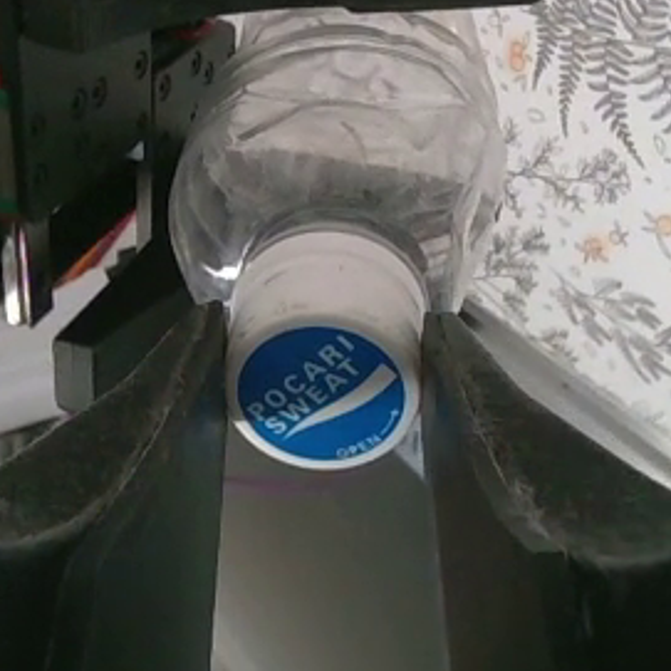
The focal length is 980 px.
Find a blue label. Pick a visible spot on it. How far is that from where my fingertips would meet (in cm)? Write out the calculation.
Where the fingertips would meet: pixel (327, 324), depth: about 14.9 cm
Blue label: pixel (320, 389), depth: about 14.1 cm
Ahead = object depth - fingertip depth = 14.1 - 14.9 = -0.8 cm
Right of the fingertips: about -0.1 cm
Down from the fingertips: about 0.9 cm
Distance = sqrt(ahead^2 + right^2 + down^2) = sqrt((-0.8)^2 + (-0.1)^2 + 0.9^2) = 1.2 cm
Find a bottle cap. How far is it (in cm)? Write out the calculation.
Pixel: (330, 303)
Edge pixels: (318, 469), (331, 232)
Span in pixels = sqrt((331 - 318)^2 + (469 - 232)^2) = 237 px
Physical span: about 3.6 cm
Depth = focal length * physical span / span in pixels = 980 * 3.6 / 237 = 14.9 cm
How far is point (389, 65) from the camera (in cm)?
18.7
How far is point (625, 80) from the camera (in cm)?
40.6
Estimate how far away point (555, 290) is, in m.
0.460
